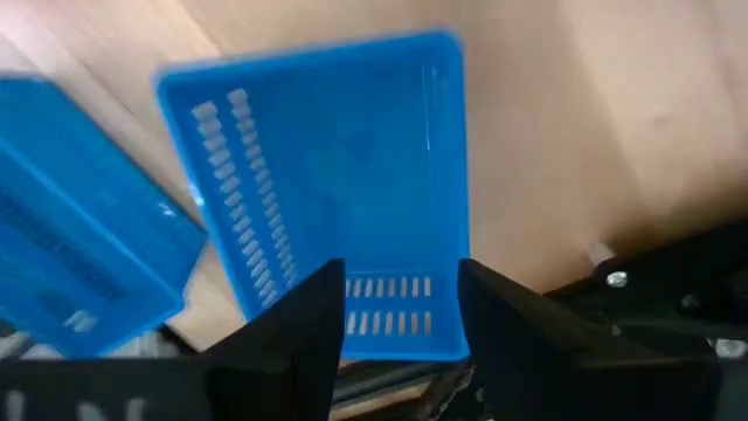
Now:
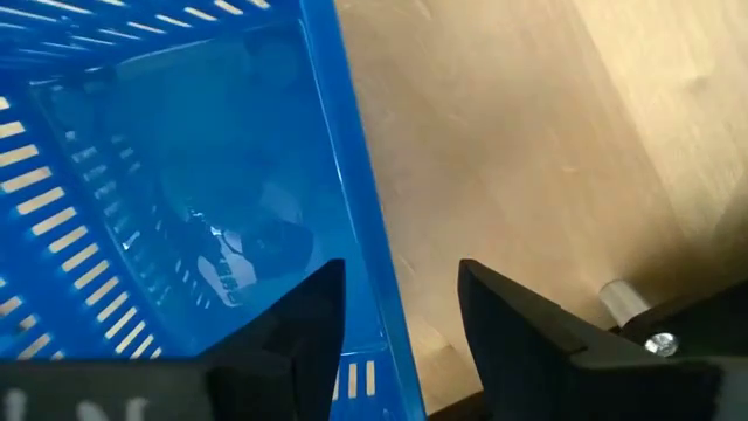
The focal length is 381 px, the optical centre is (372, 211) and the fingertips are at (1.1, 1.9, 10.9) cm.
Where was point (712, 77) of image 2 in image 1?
[670, 117]
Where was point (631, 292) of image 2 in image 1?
[605, 248]
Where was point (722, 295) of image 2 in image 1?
[659, 252]
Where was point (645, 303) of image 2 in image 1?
[612, 254]
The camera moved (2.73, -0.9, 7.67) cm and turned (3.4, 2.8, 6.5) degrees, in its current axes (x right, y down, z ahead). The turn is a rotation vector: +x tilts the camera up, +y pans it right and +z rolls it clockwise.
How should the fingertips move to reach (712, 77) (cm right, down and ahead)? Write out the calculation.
Match in image 1: (670, 117)
Lens distortion: small
Corrected for the turn = (670, 117) rotated by (-3.4, -2.8, -6.5) degrees = (627, 113)
Parallax in x = 627 − 712 = -85 px
Pixels from centre = 627 − 372 = 255 px
Depth = (focal length × move right − pixels from centre × move ahead) ÷ parallax = (381 × 2.73 − 255 × 7.67) ÷ (-85) = (1040.13 − 1955.85) ÷ (-85) = -915.72 ÷ (-85) = 10.8 cm
Right of the camera ≈ 9.8 cm
Down from the camera ≈ -3.8 cm
From the fingertips = (right, down, depth) − fingertips = (9.8, -3.8, 10.8) − (1.1, 1.9, 10.9) = (8.7, -5.7, -0.1) cm
Is that point where the fingertips would close? no
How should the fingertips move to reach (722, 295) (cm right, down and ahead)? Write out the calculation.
Match in image 1: (659, 252)
Lens distortion: small
Corrected for the turn = (659, 252) rotated by (-3.4, -2.8, -6.5) degrees = (636, 242)
Parallax in x = 636 − 722 = -86 px
Pixels from centre = 636 − 372 = 264 px
Depth = (focal length × move right − pixels from centre × move ahead) ÷ parallax = (381 × 2.73 − 264 × 7.67) ÷ (-86) = (1040.13 − 2024.88) ÷ (-86) = -984.75 ÷ (-86) = 11.5 cm
Right of the camera = (x − centre x) × depth ÷ focal length = (722 − 372) × 11.5 ÷ 381 = 10.6 cm
Down from the camera = (y − centre y) × depth ÷ focal length = (295 − 211) × 11.5 ÷ 381 = 2.5 cm
From the fingertips = (right, down, depth) − fingertips = (10.6, 2.5, 11.5) − (1.1, 1.9, 10.9) = (9.5, 0.6, 0.6) cm
Is that point where the fingertips would close? no
